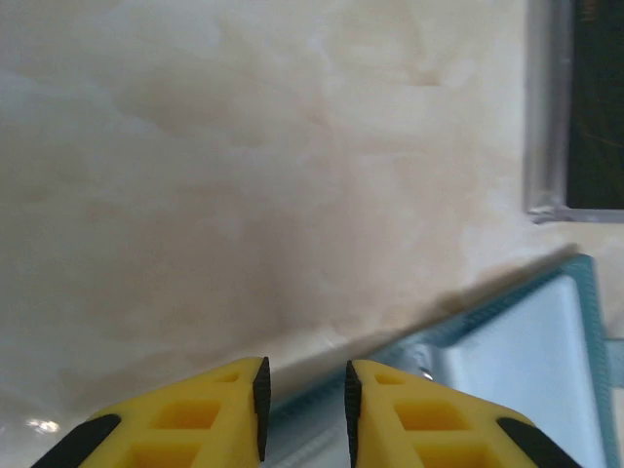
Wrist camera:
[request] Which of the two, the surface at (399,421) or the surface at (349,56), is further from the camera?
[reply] The surface at (349,56).
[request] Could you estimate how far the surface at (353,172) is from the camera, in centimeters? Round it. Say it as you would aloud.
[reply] Eleven centimetres.
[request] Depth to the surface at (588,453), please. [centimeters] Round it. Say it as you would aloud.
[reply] Fifteen centimetres.
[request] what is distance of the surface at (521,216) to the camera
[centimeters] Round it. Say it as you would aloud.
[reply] Thirteen centimetres.
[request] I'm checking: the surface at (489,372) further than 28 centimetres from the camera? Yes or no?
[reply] No.
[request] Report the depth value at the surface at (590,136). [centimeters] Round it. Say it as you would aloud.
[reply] Twelve centimetres.
